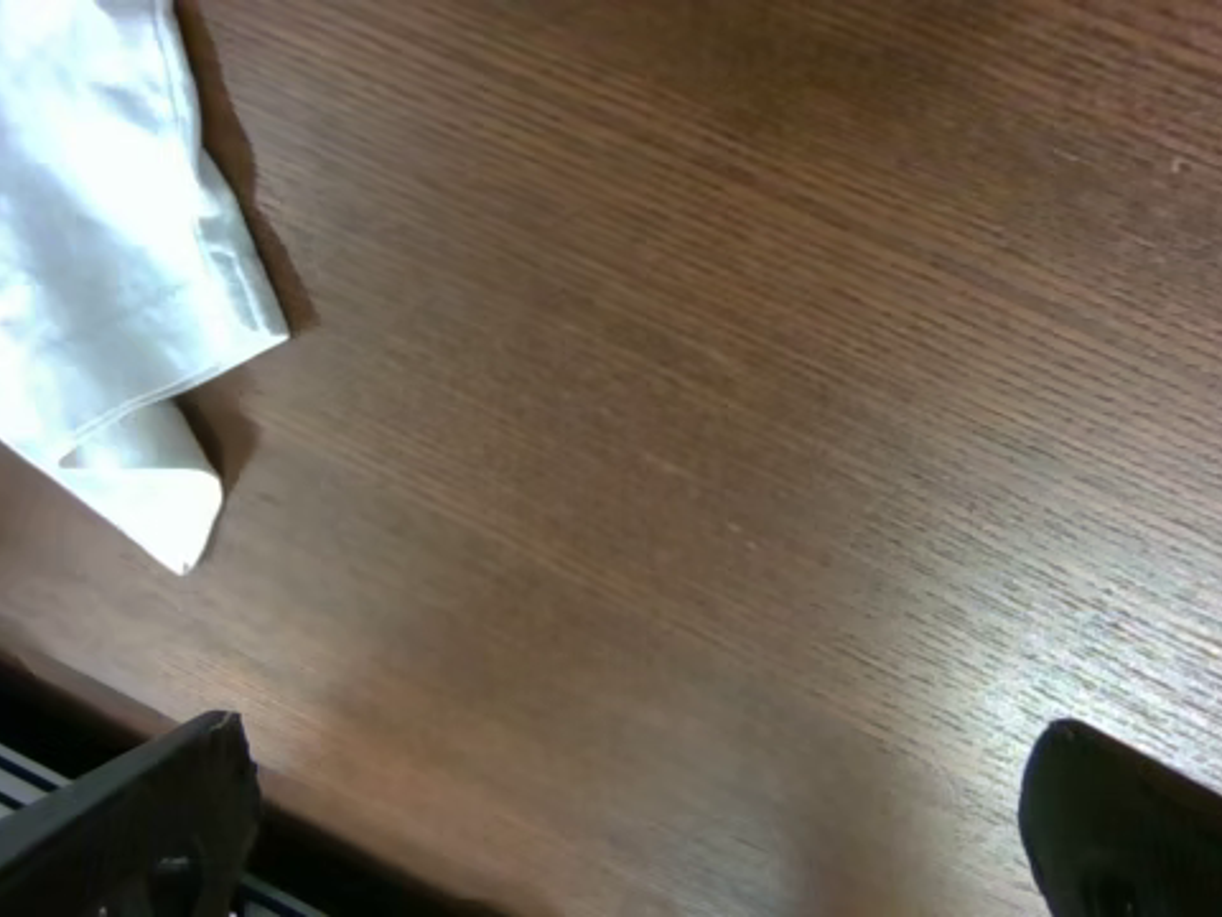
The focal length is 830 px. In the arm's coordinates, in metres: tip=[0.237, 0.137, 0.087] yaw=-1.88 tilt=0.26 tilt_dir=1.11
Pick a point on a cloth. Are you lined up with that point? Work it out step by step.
Cloth: at (49, 281)
Where the gripper would land: (755, 450)
Error right in the picture ≈ -0.189 m
Error up in the picture ≈ 0.028 m
Picture right, in the arm's axes = (cos(yaw), sin(yaw)) = (cos(-1.88), sin(-1.88)) = (-0.304, -0.953)
Picture up, in the arm's axes = (-sin(yaw), cos(yaw)) = (0.953, -0.304)
Move = error right · picture right + error up · picture up = -0.189 · (-0.304, -0.953) + 0.028 · (0.953, -0.304) = (0.084, 0.172) m
Target = tip + move = (0.237, 0.137) + (0.084, 0.172) = (0.321, 0.309) m
Distance to move = √(0.084² + 0.172²) = 0.191 m
Lined up (within 0.02 m)? 0.191 ≥ 0.02, so no
